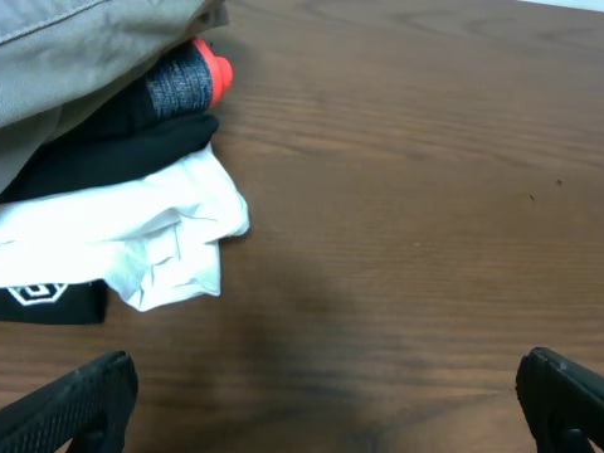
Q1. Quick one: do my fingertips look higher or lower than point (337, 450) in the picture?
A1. higher

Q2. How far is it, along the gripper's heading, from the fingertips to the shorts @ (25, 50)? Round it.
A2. 7 cm

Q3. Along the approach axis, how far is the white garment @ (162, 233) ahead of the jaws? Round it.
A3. 12 cm

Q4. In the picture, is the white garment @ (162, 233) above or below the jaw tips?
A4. above

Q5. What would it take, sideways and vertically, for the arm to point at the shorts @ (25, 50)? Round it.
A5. left 10 cm / up 7 cm

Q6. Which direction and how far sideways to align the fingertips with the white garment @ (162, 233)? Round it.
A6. left 9 cm

